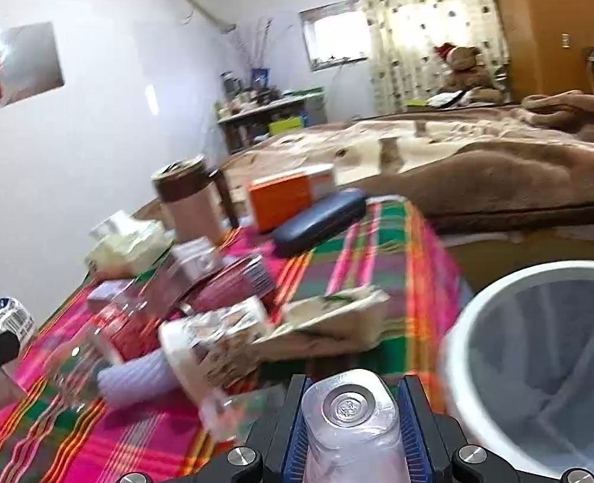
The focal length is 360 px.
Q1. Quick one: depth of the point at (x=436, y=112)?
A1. 178.9 centimeters

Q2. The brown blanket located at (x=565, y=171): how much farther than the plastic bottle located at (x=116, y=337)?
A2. 25.4 centimeters

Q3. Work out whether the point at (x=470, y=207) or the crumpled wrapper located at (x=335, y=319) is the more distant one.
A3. the point at (x=470, y=207)

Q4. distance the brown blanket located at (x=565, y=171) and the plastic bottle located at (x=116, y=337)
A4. 75.1 centimeters

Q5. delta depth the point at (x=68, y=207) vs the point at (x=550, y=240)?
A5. 89.2 centimeters

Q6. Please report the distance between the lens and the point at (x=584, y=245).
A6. 52.2 centimeters

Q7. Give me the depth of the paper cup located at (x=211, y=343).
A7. 24.2 centimeters

